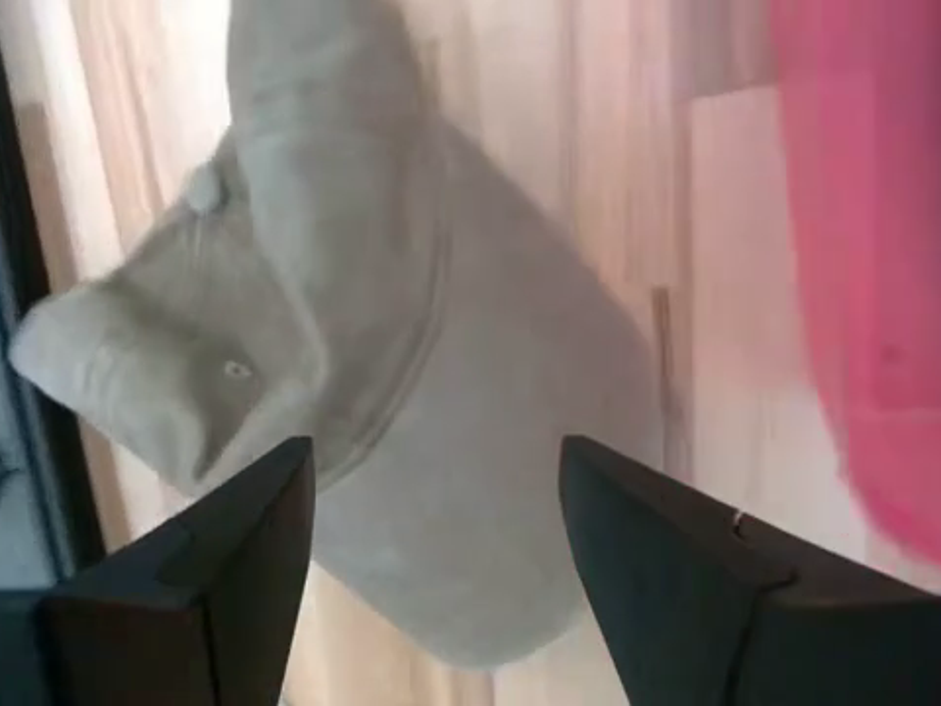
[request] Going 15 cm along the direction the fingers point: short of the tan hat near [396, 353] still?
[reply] No
